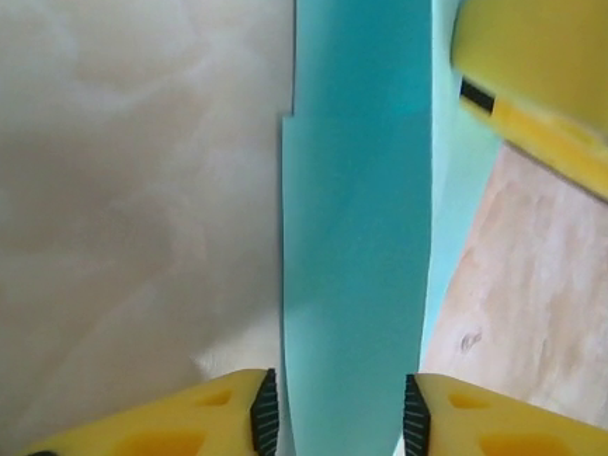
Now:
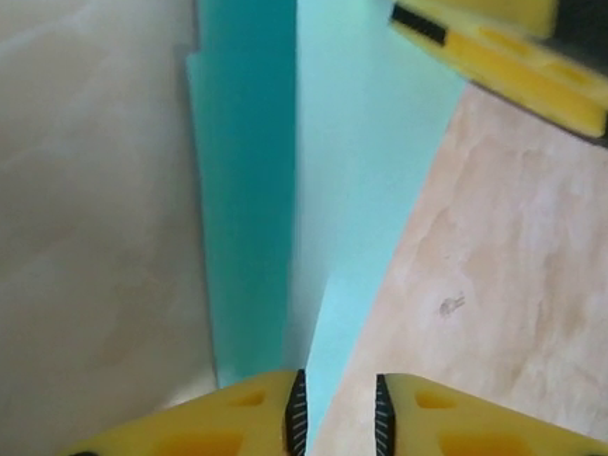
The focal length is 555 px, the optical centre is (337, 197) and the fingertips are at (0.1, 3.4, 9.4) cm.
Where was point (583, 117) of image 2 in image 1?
out of view
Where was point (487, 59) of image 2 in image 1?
[531, 130]
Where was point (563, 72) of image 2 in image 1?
out of view
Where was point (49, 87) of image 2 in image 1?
[166, 134]
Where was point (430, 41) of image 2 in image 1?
[482, 110]
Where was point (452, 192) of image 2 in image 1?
[478, 234]
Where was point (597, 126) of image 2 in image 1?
out of view
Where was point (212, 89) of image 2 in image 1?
[300, 148]
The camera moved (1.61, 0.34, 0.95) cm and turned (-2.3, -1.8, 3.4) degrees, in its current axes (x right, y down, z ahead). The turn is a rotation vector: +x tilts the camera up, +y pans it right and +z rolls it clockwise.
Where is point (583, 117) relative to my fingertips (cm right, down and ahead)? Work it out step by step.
In image 1: out of view, so can't triangulate
Depth ~ 13.1 cm
Right of the camera = (x - centre x) * depth / focal length = (583 - 337) * 13.1 / 555 = 5.8 cm
Down from the camera = (y - centre y) * depth / focal length = (117 - 197) * 13.1 / 555 = -1.9 cm
From the fingertips = (right, down, depth) - fingertips = (5.8, -1.9, 13.1) - (0.1, 3.4, 9.4) = (5.7, -5.3, 3.7) cm
Between the fingers? no
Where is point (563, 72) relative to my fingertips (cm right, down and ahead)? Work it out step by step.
In image 1: out of view, so can't triangulate
Depth ~ 8.0 cm
Right of the camera = (x - centre x) * depth / focal length = (563 - 337) * 8.0 / 555 = 3.3 cm
Down from the camera = (y - centre y) * depth / focal length = (72 - 197) * 8.0 / 555 = -1.8 cm
From the fingertips = (right, down, depth) - fingertips = (3.3, -1.8, 8.0) - (0.1, 3.4, 9.4) = (3.2, -5.2, -1.4) cm
Between the fingers? no
